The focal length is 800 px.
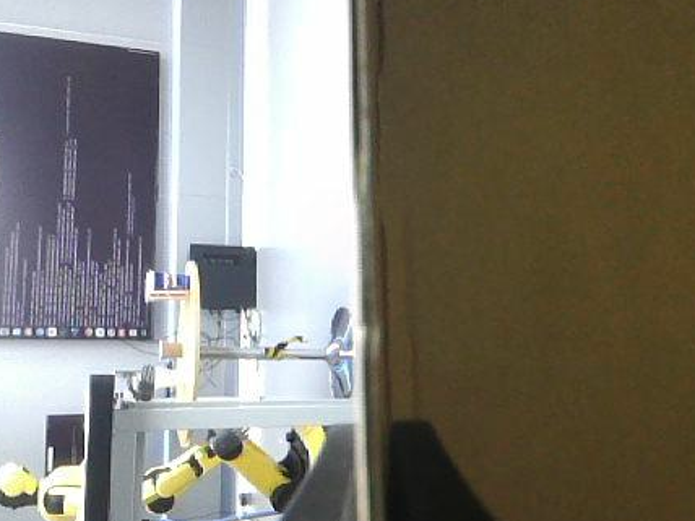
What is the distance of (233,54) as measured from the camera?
6.887 meters

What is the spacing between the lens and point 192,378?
4421 millimetres

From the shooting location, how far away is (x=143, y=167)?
660.0 centimetres

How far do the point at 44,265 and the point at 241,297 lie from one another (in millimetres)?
1502

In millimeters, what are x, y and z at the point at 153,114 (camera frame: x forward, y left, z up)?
(6699, 1592, 1203)

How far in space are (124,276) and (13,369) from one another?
3.468 ft

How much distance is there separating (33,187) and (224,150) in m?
1.487

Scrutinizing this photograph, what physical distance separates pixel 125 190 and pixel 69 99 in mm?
829

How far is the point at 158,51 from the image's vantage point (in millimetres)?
6711

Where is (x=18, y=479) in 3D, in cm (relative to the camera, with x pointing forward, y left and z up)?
(356.1, 142.8, -95.7)

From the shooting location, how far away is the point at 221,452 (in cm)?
384.8

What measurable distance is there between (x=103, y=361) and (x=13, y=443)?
2.736 ft

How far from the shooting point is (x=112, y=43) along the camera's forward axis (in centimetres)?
661.1

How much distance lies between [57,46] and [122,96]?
0.605 metres

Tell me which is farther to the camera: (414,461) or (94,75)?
(94,75)

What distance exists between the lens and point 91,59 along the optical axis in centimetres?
658.8

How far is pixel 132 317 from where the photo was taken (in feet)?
20.984

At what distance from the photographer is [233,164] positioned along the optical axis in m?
6.668

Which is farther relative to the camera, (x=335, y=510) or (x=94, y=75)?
(x=94, y=75)

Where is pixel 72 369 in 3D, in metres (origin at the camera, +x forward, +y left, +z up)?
(6.072, 2.047, -0.813)
